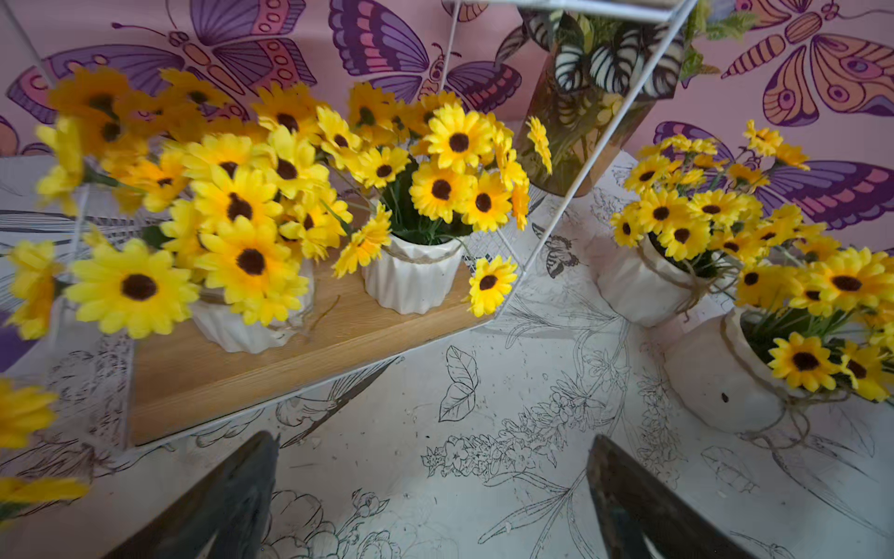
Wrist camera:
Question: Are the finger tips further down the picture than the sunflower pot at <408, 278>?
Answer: yes

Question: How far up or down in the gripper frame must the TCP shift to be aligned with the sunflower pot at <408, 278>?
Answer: down: 3.0 centimetres

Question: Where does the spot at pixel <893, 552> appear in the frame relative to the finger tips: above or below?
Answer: below

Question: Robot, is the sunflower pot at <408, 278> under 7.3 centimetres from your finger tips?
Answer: no

